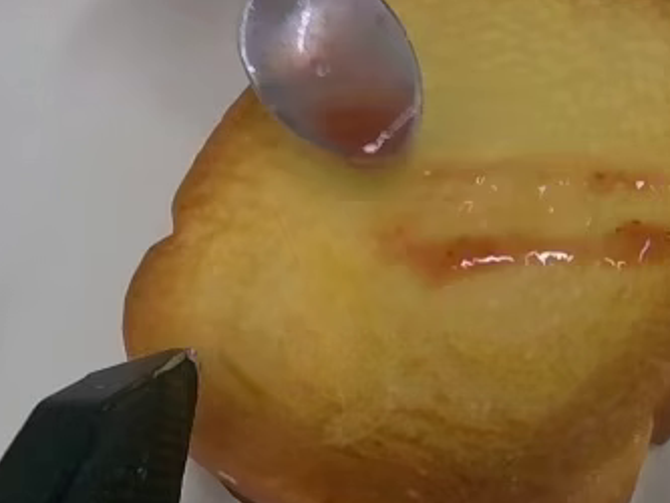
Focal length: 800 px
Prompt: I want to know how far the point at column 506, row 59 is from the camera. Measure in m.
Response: approx. 0.164m

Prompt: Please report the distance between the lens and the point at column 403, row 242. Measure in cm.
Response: approx. 14.2cm

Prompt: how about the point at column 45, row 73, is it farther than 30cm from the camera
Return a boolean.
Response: false

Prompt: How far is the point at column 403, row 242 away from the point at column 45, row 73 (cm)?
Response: approx. 13.3cm

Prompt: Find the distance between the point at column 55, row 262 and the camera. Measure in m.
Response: approx. 0.188m

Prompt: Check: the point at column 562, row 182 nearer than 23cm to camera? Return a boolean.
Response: true

